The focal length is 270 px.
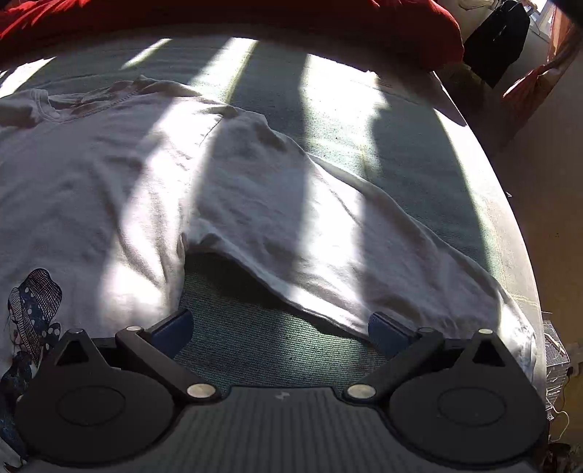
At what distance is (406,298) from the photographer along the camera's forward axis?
20.0 centimetres

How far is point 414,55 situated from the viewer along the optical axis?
47.7cm

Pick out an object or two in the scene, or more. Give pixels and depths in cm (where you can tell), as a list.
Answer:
- shirt [91, 174]: 19.0 cm
- green cover [419, 146]: 31.7 cm
- red quilt [254, 14]

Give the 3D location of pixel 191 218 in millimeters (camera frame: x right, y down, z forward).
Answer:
(-64, -22, 181)

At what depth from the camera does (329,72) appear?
0.367m

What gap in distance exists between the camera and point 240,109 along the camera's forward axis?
0.256m

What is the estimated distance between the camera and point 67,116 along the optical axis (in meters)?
0.226

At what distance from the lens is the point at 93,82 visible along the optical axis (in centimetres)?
27.1

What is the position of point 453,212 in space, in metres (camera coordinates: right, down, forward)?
(0.199, -0.044, 0.270)

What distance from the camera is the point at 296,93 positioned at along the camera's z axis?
0.310 m

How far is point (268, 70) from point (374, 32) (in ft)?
1.145

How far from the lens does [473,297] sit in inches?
8.46

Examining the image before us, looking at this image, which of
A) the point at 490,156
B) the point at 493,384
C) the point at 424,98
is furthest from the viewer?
the point at 490,156

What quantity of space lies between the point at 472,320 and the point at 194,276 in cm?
24.3

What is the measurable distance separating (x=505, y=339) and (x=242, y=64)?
48.6 centimetres

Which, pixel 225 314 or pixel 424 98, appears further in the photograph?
pixel 424 98

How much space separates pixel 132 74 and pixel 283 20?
0.367 m

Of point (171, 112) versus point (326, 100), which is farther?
point (326, 100)
